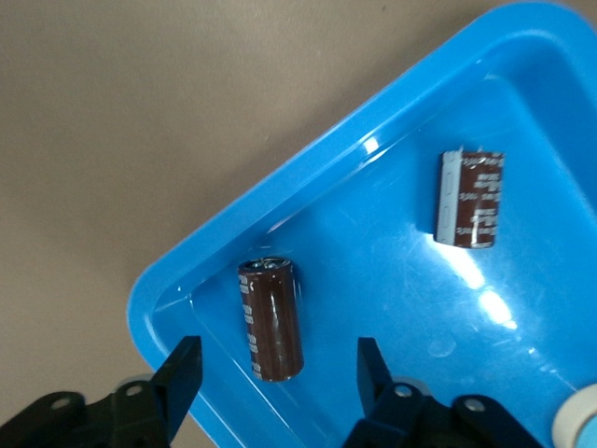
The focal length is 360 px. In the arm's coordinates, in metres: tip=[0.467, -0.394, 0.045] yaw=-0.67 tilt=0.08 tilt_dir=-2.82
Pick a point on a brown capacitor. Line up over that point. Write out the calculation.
Brown capacitor: at (271, 318)
Where the gripper would land: (283, 342)
Gap right in the picture ≈ -0.006 m
Gap up in the picture ≈ 0.013 m
Picture right, in the arm's axes = (cos(yaw), sin(yaw)) = (cos(-0.67), sin(-0.67)) = (0.784, -0.621)
Picture up, in the arm's axes = (-sin(yaw), cos(yaw)) = (0.621, 0.784)
Move = gap right * picture right + gap up * picture up = -0.006 * (0.784, -0.621) + 0.013 * (0.621, 0.784) = (0.003, 0.014) m
New position = tip + move = (0.467, -0.394) + (0.003, 0.014) = (0.470, -0.380) m
Length of the move = sqrt(0.003^2 + 0.014^2) = 0.014 m
Lined up to begin with (within 0.02 m)? 0.014 < 0.02, so yes
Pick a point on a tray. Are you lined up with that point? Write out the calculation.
Tray: at (308, 167)
Where the gripper would land: (283, 342)
Gap right in the picture ≈ 0.014 m
Gap up in the picture ≈ 0.088 m
Picture right, in the arm's axes = (cos(yaw), sin(yaw)) = (cos(-0.67), sin(-0.67)) = (0.784, -0.621)
Picture up, in the arm's axes = (-sin(yaw), cos(yaw)) = (0.621, 0.784)
Move = gap right * picture right + gap up * picture up = 0.014 * (0.784, -0.621) + 0.088 * (0.621, 0.784) = (0.066, 0.060) m
New position = tip + move = (0.467, -0.394) + (0.066, 0.060) = (0.533, -0.334) m
Length of the move = sqrt(0.066^2 + 0.060^2) = 0.089 m
Lined up (within 0.02 m)? 0.089 >= 0.02, so no
